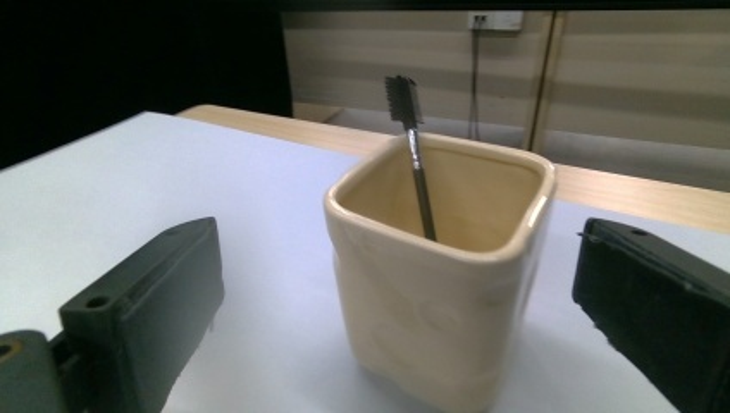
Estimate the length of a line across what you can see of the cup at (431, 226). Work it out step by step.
Actual size: about 12.7 cm
Endpoints: (393, 381), (454, 137)
Size in the image = sqrt((454 - 393)^2 + (381 - 137)^2) = 252 px
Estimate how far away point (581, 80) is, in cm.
123.2
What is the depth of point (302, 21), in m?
1.560
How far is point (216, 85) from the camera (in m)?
1.147
